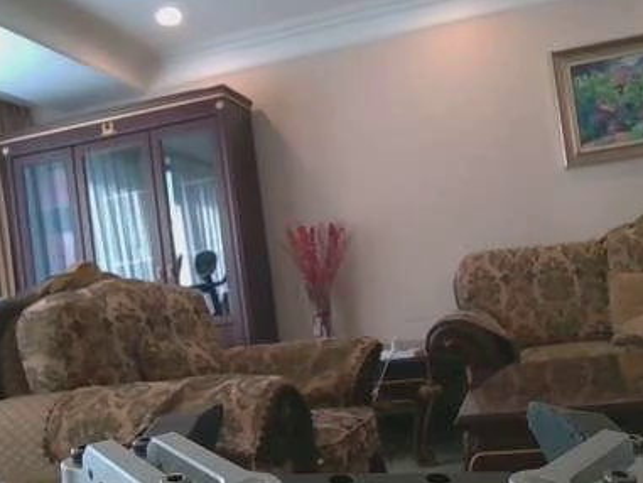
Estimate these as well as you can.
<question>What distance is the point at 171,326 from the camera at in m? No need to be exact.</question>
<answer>Roughly 2.3 m</answer>
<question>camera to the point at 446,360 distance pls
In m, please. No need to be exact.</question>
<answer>Roughly 2.9 m</answer>
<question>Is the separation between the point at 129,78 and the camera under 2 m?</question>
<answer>No</answer>
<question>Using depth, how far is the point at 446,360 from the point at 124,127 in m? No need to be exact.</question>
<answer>Roughly 2.3 m</answer>
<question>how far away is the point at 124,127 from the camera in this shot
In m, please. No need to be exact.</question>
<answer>Roughly 3.9 m</answer>
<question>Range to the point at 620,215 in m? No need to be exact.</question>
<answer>Roughly 3.5 m</answer>
